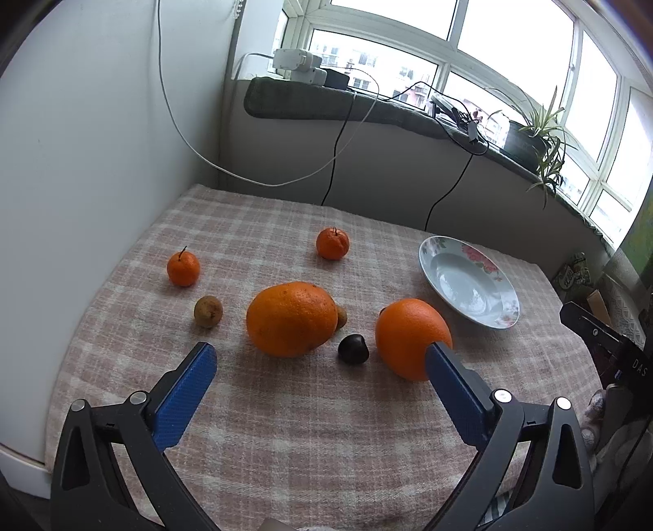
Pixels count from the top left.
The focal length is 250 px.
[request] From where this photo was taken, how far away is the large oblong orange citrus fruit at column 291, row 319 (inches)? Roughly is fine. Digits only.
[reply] 7
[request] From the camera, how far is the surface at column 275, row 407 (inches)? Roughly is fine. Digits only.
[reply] 7
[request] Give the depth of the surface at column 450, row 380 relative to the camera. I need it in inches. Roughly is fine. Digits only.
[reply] 3
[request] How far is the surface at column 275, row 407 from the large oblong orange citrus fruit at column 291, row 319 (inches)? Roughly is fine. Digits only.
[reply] 3
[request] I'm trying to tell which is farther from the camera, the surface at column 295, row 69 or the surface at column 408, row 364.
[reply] surface at column 295, row 69
